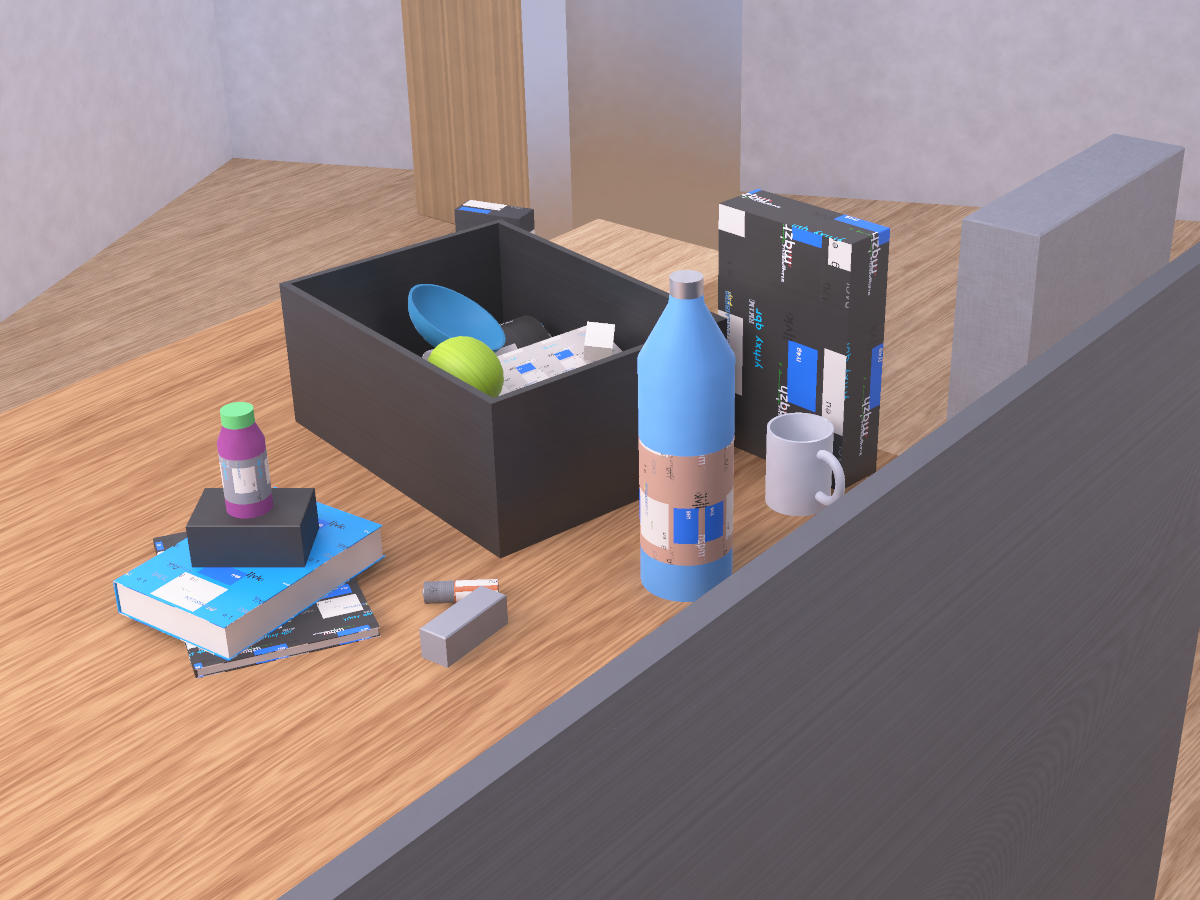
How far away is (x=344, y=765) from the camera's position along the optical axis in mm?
1416

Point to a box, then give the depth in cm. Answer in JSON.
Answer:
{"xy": [255, 535], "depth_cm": 158.9}

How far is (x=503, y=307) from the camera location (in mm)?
2100

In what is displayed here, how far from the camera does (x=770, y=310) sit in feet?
5.849

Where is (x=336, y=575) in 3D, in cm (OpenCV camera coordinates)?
(-24.9, 11.9, 163.3)

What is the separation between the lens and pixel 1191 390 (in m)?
1.493

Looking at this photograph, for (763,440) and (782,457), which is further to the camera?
(763,440)

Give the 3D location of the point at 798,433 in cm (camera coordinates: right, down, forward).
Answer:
(20.6, -1.7, 178.6)

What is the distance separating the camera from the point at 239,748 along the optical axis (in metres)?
1.439

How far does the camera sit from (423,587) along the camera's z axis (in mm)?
1619

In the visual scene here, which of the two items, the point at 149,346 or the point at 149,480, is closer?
the point at 149,480

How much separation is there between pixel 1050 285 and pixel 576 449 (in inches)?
68.78

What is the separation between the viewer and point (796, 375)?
1788 mm

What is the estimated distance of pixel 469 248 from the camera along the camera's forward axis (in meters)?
2.037

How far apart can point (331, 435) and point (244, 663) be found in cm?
42.5

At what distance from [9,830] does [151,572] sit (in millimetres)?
314

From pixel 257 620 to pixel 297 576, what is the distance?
2.34 inches

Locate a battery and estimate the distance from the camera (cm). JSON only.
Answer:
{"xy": [454, 589], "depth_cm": 161.7}

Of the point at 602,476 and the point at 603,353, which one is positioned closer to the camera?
the point at 602,476
